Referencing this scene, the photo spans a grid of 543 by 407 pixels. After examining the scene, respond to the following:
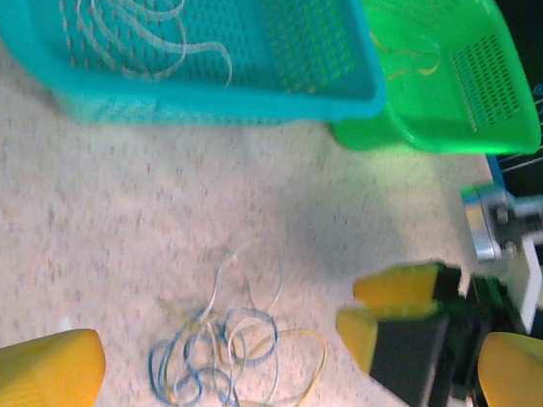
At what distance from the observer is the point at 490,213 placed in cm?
20.0

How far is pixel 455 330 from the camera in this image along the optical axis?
194 mm

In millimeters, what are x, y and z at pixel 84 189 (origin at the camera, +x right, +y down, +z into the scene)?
(-128, -9, 263)

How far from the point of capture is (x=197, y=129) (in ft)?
1.07

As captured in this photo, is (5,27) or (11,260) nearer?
(5,27)

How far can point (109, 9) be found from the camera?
0.30 meters

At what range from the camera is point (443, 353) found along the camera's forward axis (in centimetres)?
19.8

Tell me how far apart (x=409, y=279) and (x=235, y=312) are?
13.6cm

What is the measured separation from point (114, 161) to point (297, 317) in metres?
0.20

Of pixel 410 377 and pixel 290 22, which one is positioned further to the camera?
pixel 290 22

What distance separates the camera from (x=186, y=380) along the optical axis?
0.869ft

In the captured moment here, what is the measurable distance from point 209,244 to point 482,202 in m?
0.20

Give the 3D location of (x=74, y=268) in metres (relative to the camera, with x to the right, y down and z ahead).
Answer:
(-0.127, 0.042, 0.246)

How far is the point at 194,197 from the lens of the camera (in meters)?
0.31

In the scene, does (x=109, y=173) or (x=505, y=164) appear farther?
(x=505, y=164)

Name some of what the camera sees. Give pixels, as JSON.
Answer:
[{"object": "cables", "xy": [231, 360]}]

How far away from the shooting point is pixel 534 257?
19.7 centimetres

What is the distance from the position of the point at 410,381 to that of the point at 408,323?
33mm
